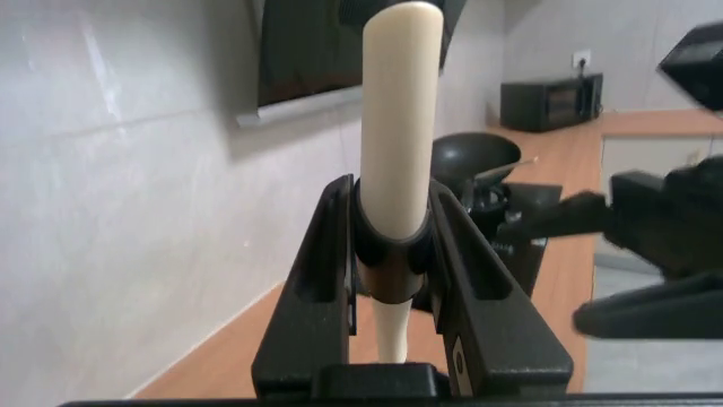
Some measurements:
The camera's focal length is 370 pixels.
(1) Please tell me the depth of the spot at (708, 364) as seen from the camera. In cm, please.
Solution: Its depth is about 134.9 centimetres.
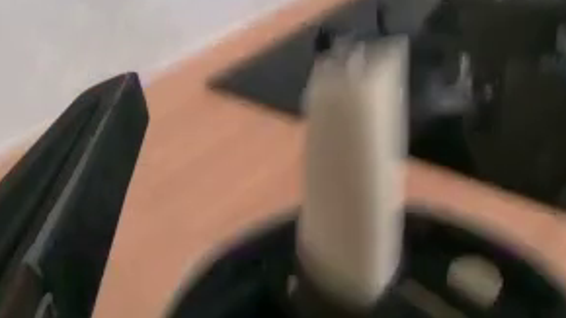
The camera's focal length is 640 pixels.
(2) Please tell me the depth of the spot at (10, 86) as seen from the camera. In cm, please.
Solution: Its depth is about 61.4 centimetres.
